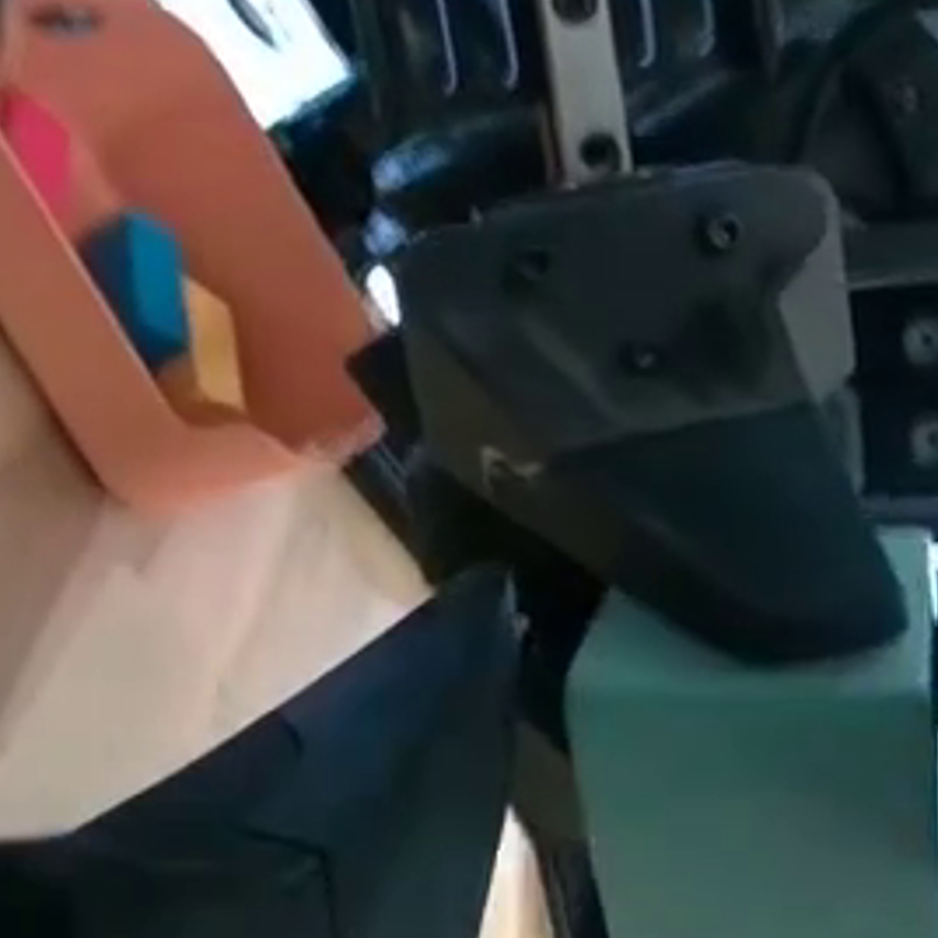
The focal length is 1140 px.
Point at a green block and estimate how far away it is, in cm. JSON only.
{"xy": [761, 771], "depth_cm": 9.9}
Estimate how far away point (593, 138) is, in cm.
15.7
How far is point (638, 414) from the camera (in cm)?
12.2
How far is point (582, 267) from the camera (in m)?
0.141
